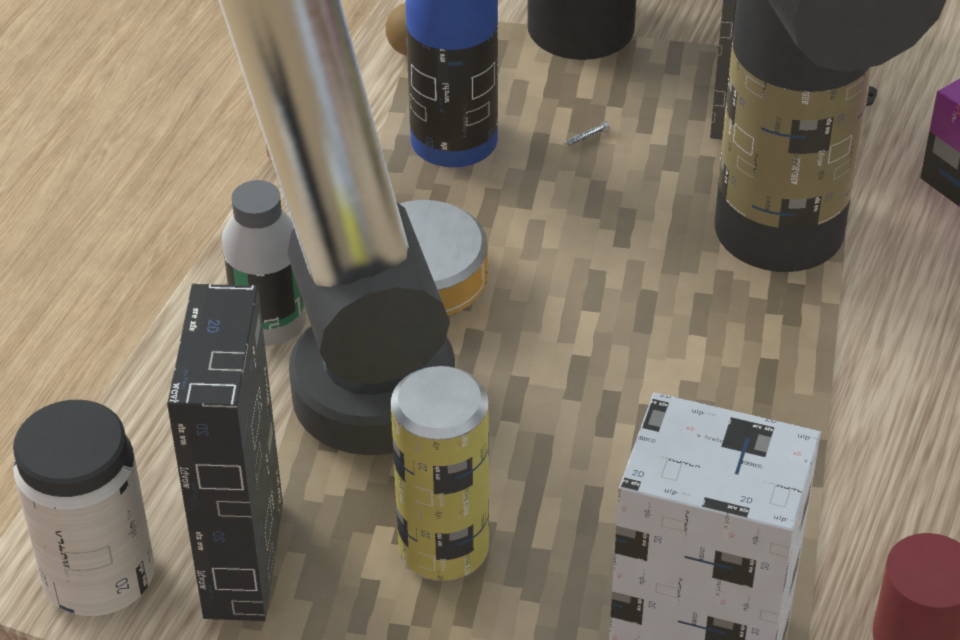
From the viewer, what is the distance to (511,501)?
127.7cm

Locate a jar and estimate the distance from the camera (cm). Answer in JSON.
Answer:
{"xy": [83, 507], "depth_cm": 114.6}

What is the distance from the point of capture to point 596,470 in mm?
1293

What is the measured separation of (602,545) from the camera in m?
1.253

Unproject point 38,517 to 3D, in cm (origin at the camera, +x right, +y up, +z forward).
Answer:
(-24.0, -10.7, 115.8)

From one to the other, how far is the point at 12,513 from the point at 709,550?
1.424 metres

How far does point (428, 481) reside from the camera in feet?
3.829

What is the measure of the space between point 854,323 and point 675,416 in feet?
1.027

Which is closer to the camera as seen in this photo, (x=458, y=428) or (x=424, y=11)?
(x=458, y=428)

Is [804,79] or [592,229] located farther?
[592,229]

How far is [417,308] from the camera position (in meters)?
1.229

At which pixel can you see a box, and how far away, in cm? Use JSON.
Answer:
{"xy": [227, 450], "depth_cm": 110.8}

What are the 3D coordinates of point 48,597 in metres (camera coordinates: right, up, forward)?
(-0.248, -0.159, 1.223)

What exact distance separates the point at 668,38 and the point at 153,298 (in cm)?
115.0

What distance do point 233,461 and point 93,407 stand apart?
10.3 cm

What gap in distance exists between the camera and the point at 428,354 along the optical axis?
4.130ft

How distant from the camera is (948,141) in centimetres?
143.3

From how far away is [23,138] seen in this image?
2791mm
